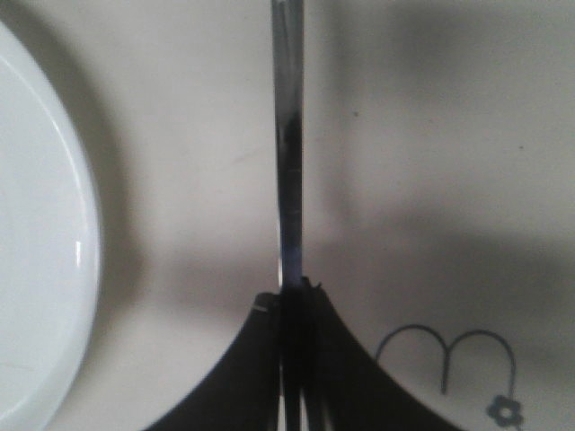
Prompt: What distance separates pixel (97, 110) from the camera? (Unit: mm)
Response: I'd estimate 155 millimeters.

Prompt: How far back from the lens is pixel (411, 140)? (Unit: mm)
Response: I'd say 151 millimeters.

Prompt: Distance of pixel (76, 218) from the lens? (Unit: mm)
Response: About 148 millimeters from the camera.

Prompt: How far apart, point to point, are pixel (319, 214) and pixel (411, 140)? (Unit: mm)
Response: Around 40 millimeters.

Prompt: how far away is pixel (101, 161) from the camera in this shot
(Unit: mm)
Response: The camera is 156 millimeters from pixel (101, 161).

Prompt: Tell me the distance between the camera and pixel (319, 214). (Unit: mm)
Response: Depth: 154 millimeters.

